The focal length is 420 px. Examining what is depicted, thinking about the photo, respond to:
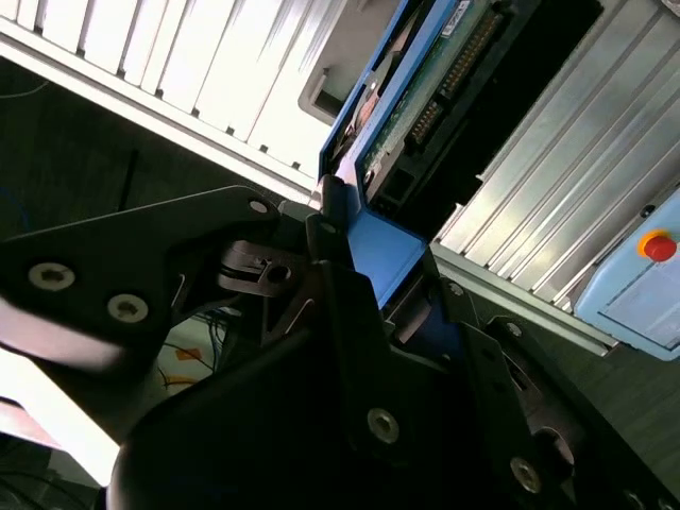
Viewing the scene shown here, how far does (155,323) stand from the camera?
0.228 ft

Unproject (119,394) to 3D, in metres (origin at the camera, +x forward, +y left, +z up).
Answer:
(0.068, 0.036, -0.023)

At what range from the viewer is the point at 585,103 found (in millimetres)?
446

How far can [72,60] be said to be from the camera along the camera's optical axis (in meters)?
0.414

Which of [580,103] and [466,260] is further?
[466,260]

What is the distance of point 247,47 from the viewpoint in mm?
414

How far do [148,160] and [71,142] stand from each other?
227 millimetres

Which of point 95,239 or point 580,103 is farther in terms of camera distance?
point 580,103

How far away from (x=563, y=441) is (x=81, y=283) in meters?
0.110

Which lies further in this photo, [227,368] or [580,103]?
[580,103]

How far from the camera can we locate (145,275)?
3.02 inches

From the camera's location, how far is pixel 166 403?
0.061 m

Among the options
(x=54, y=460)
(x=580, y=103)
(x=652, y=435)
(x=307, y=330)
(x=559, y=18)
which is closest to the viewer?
(x=307, y=330)

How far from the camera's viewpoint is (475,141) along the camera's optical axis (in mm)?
127

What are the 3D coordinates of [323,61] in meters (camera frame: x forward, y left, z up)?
(0.414, 0.016, 0.189)

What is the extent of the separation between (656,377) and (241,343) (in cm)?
185.2

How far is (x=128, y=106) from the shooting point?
17.20 inches

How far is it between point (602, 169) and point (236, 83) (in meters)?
0.423

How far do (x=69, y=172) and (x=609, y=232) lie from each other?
1441 mm

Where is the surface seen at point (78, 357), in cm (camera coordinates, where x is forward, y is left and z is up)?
(6.6, 4.1, -1.7)

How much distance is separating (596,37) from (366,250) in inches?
16.92

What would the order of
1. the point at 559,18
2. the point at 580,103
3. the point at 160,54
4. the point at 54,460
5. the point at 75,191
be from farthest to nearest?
the point at 54,460 > the point at 75,191 > the point at 580,103 > the point at 160,54 > the point at 559,18

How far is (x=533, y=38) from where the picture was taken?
0.113m
